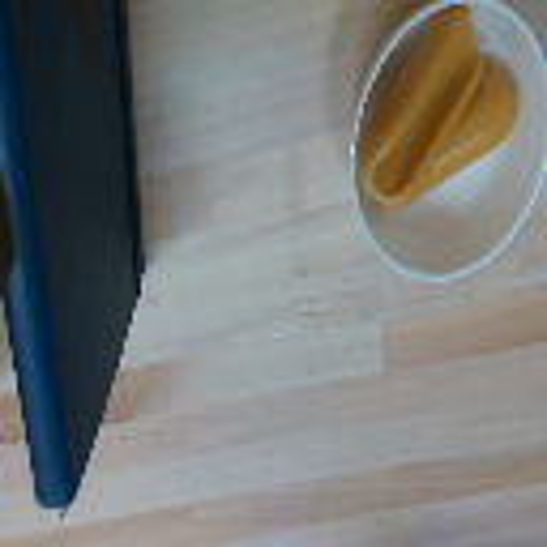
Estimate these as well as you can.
**Question:** Is the distance from the camera to the dark blue flat board at (x=66, y=237) greater than the distance to the spot at (x=399, y=181)?
A) Yes
B) No
**Answer:** B)

**Question:** Quick check: how far is the dark blue flat board at (x=66, y=237) from the spot at (x=403, y=284)?
A) 79.8 centimeters
B) 44.0 centimeters
C) 24.2 centimeters
D) 145.0 centimeters
**Answer:** C)

**Question:** Quick one: depth of the spot at (x=220, y=429)?
A) 41.9 centimeters
B) 19.6 centimeters
C) 28.7 centimeters
**Answer:** A)

**Question:** From the camera, how far is the spot at (x=532, y=506)?
A) 23.0 centimeters
B) 45.3 centimeters
**Answer:** B)

**Question:** How far off is the spot at (x=322, y=198) from the spot at (x=284, y=53)?
A) 18.7 centimeters
B) 4.7 centimeters
C) 7.4 centimeters
D) 11.8 centimeters
**Answer:** C)

**Question:** Between the spot at (x=403, y=284) and the spot at (x=284, y=53), which is nearer the lens?
A) the spot at (x=403, y=284)
B) the spot at (x=284, y=53)
**Answer:** B)

**Question:** Please report the distance between the lens and the spot at (x=224, y=318).
A) 20.1 centimeters
B) 72.0 centimeters
C) 38.0 centimeters
D) 10.6 centimeters
**Answer:** C)

